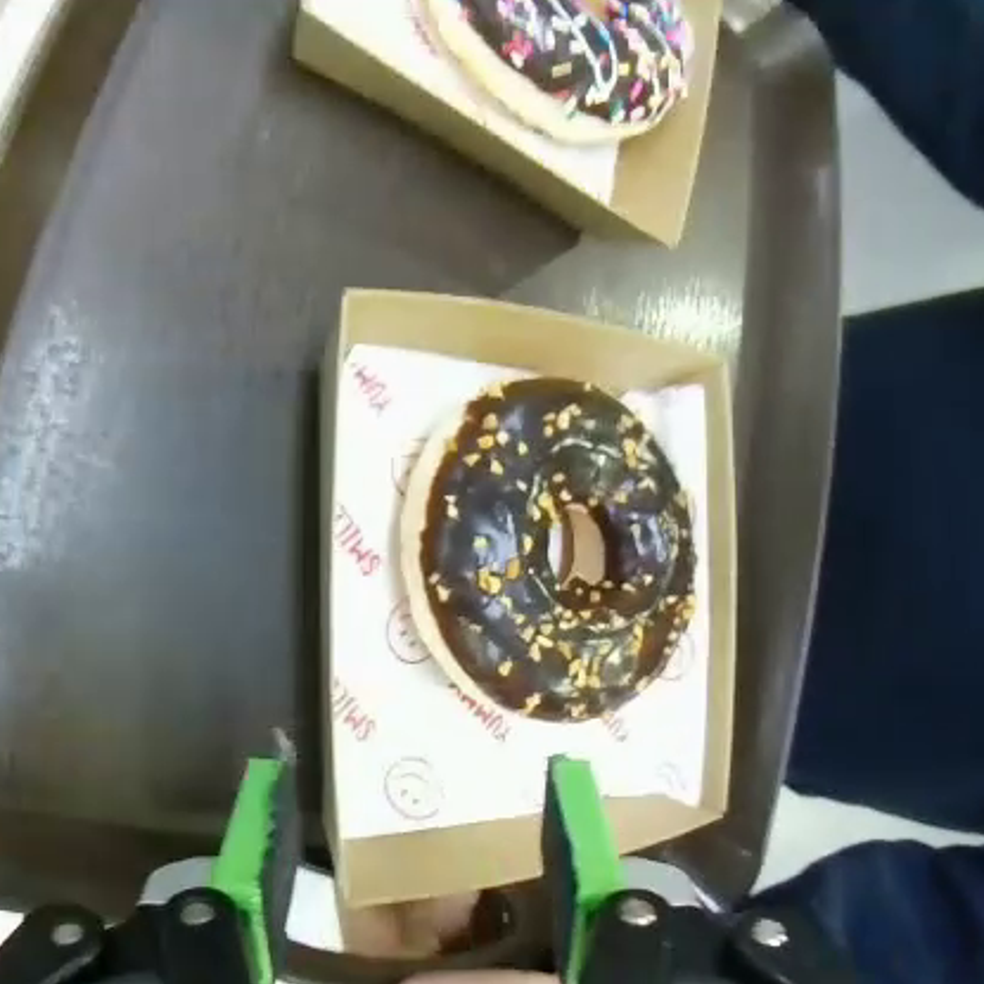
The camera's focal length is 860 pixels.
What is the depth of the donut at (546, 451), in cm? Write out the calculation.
Real span: about 9.3 cm
Opposite edges: (548, 378), (548, 719)
Apparent span = 719 - 378 = 341 px
Depth = focal length * real span / apparent span = 860 * 9.3 / 341 = 23.5 cm
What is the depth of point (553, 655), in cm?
22.4
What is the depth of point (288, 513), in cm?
23.1
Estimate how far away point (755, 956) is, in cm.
9.2
